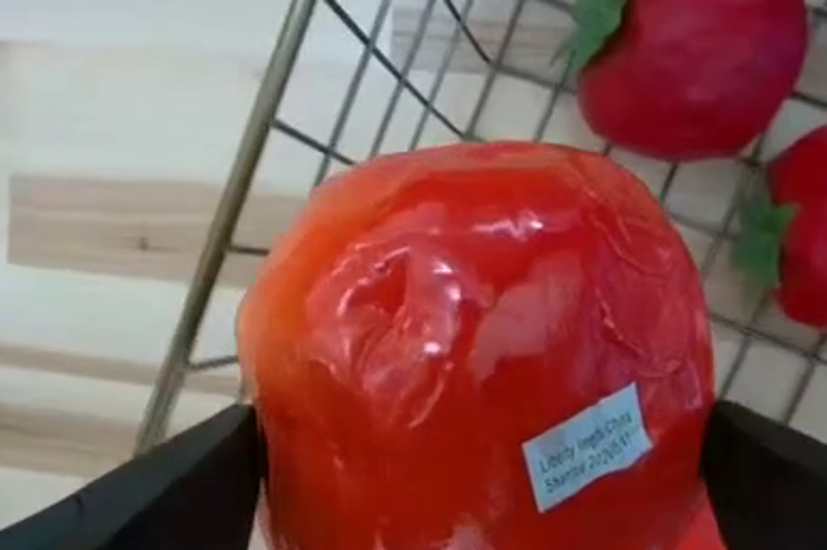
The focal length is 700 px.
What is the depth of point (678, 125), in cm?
20.6
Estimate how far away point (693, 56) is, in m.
0.196
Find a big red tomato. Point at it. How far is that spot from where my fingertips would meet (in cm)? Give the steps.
Where the fingertips would meet: at (486, 437), depth ≈ 10.9 cm
Big red tomato: at (474, 390), depth ≈ 8.8 cm
Forward = object depth − fingertip depth = 8.8 − 10.9 = -2.1 cm
Right of the fingertips ≈ -0.4 cm
Down from the fingertips ≈ -0.9 cm
Distance = √(forward² + right² + down²) = √((-2.1)² + (-0.4)² + (-0.9)²) = 2.3 cm
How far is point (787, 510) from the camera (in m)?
0.084
